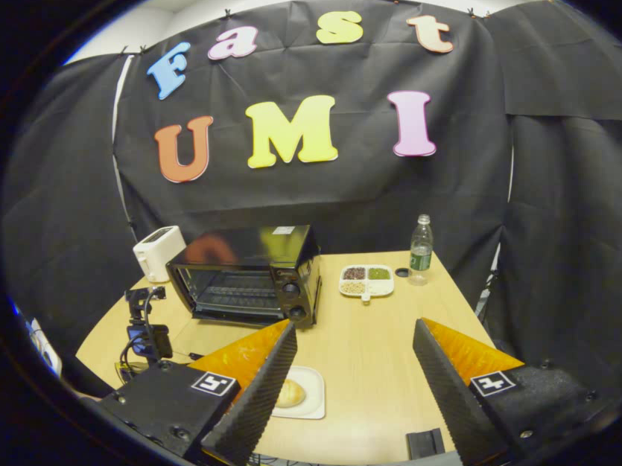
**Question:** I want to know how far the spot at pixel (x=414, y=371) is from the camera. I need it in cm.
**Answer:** About 34.8 centimetres

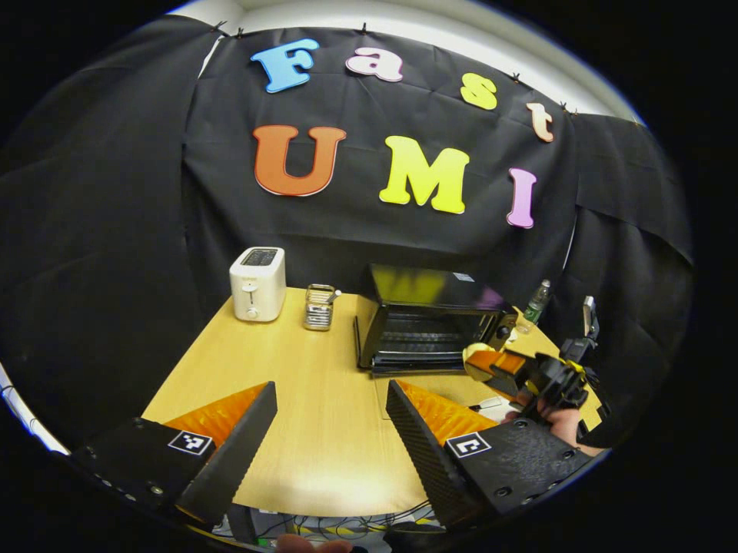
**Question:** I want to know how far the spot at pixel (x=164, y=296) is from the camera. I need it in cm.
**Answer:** About 61.1 centimetres

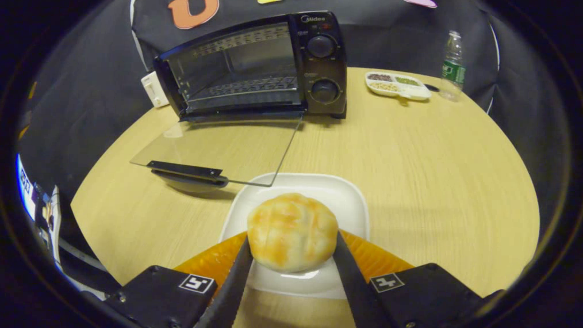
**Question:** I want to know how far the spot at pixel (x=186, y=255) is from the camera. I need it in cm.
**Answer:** About 15.2 centimetres

